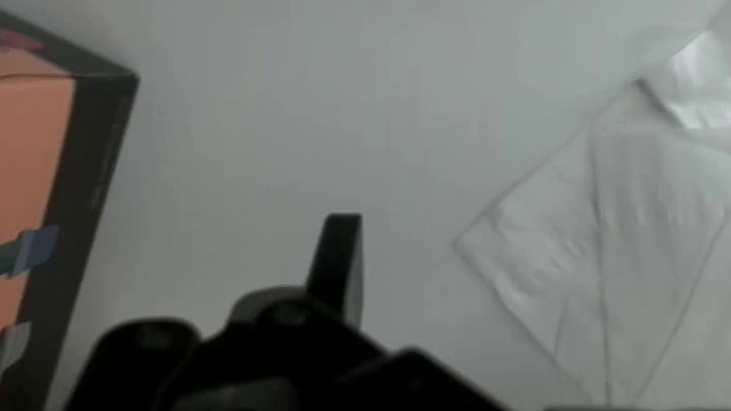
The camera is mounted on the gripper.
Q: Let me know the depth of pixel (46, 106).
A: I'd say 27.9 cm.
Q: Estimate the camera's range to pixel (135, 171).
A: The camera is 33.2 cm from pixel (135, 171).
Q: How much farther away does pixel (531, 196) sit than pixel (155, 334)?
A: Close to 16.4 cm.
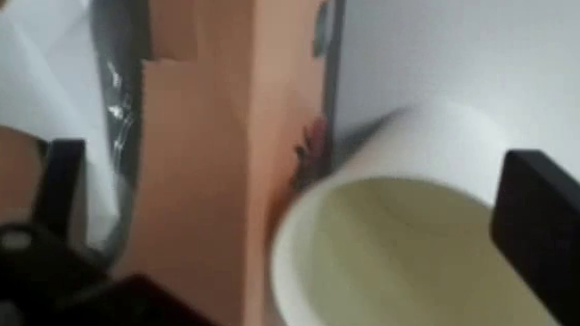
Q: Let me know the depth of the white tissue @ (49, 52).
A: I'd say 19.9 cm.
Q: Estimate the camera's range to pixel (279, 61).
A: The camera is 24.9 cm from pixel (279, 61).
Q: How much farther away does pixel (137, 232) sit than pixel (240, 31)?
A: Close to 4.1 cm.
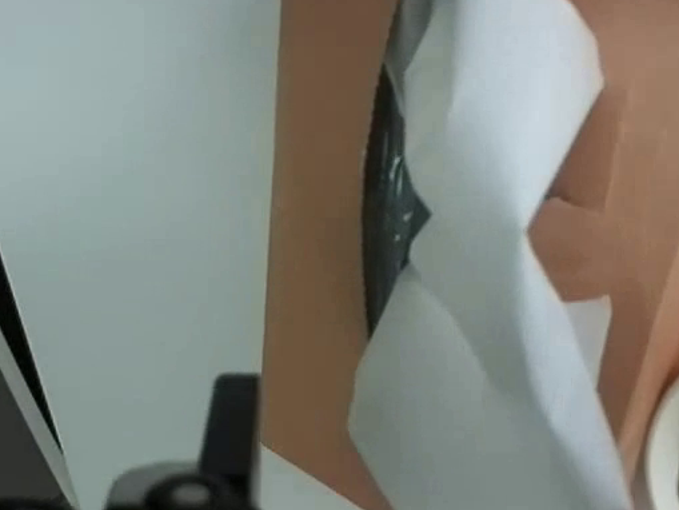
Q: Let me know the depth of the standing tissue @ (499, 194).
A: I'd say 18.0 cm.
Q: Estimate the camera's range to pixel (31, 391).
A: The camera is 125.7 cm from pixel (31, 391).
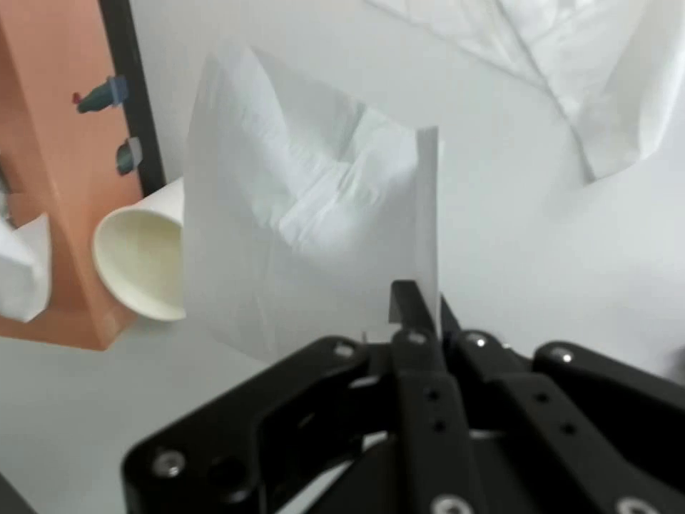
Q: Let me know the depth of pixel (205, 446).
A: I'd say 8.9 cm.
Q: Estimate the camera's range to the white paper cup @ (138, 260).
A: The camera is 37.6 cm from the white paper cup @ (138, 260).
